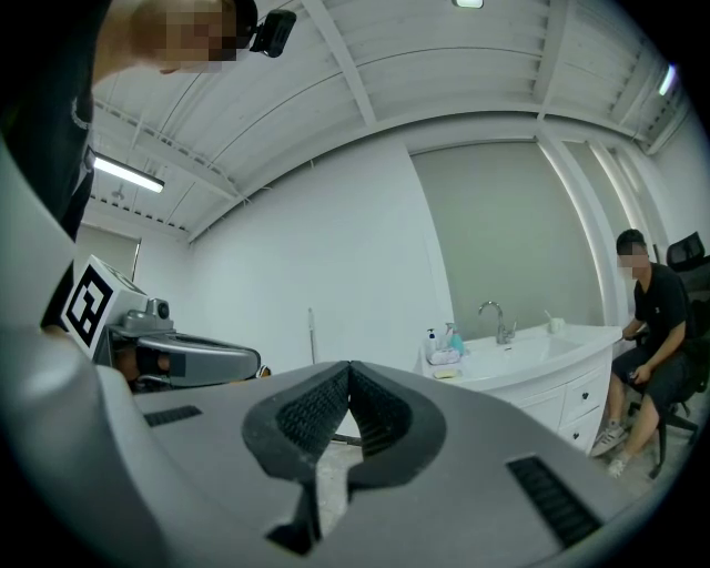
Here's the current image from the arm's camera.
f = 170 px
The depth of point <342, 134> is 51 in.
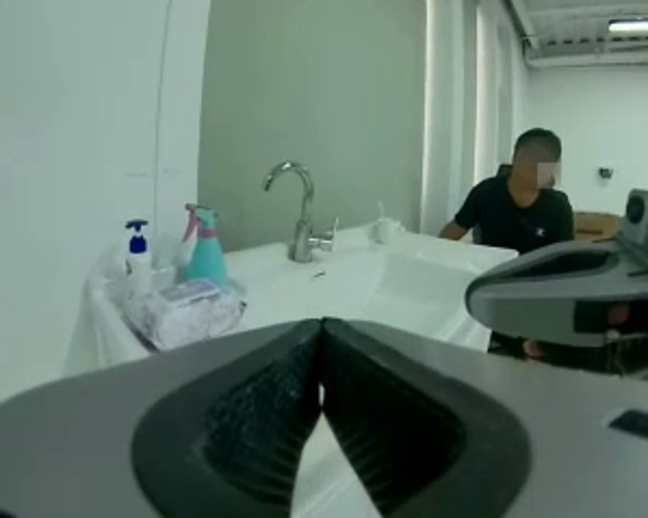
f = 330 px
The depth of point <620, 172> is 130 in.
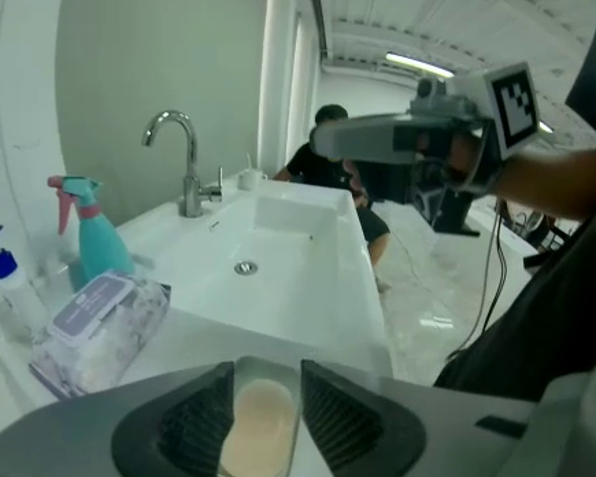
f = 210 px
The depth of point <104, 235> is 9 in.
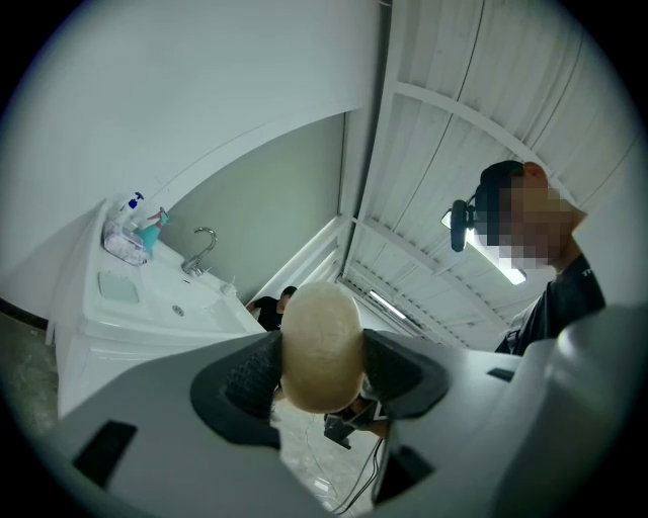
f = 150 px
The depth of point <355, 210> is 91 in.
